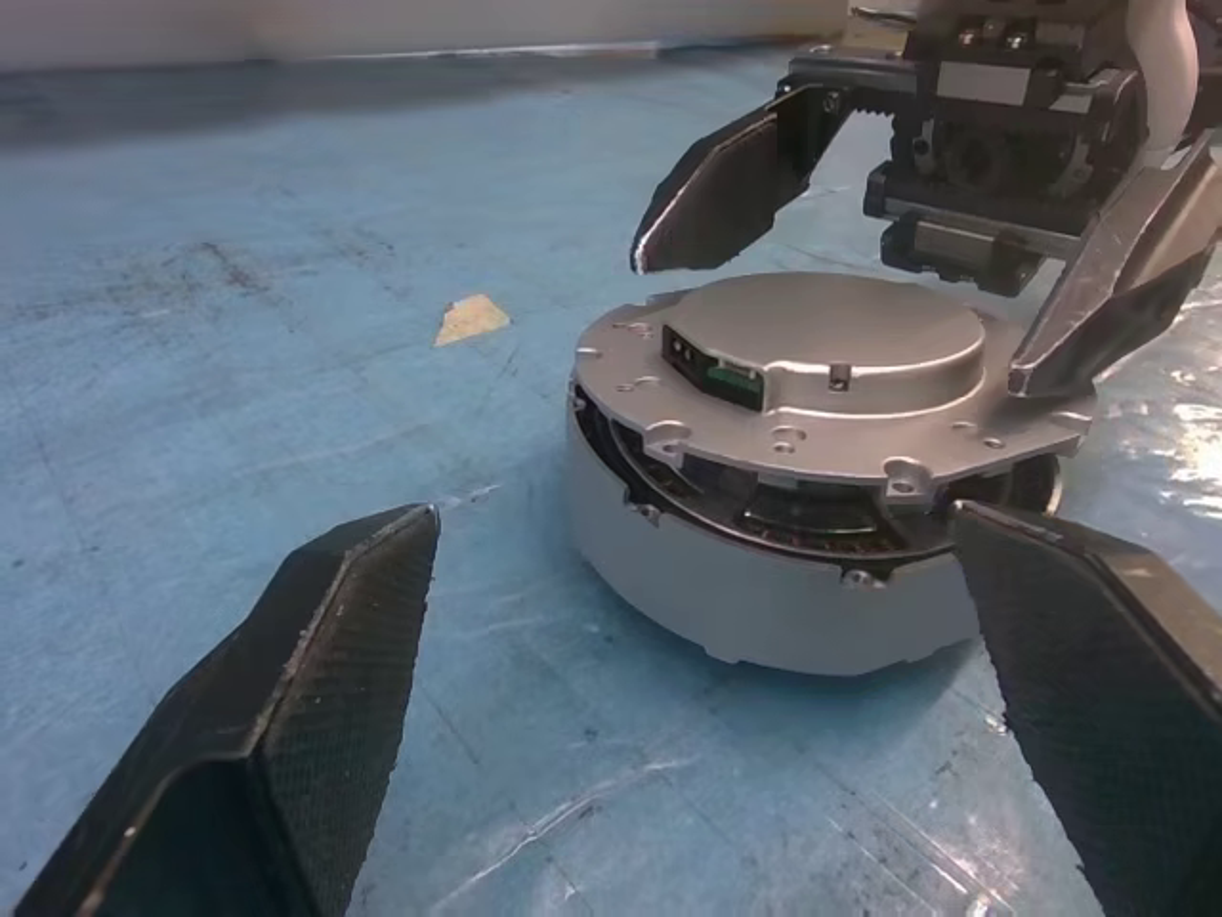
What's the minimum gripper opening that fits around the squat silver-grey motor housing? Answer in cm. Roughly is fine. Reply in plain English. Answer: 9 cm wide.
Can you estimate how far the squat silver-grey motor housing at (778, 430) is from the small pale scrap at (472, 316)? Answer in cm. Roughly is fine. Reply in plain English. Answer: My estimate is 16 cm.
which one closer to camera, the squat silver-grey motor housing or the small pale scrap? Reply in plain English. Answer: I'd say the squat silver-grey motor housing.
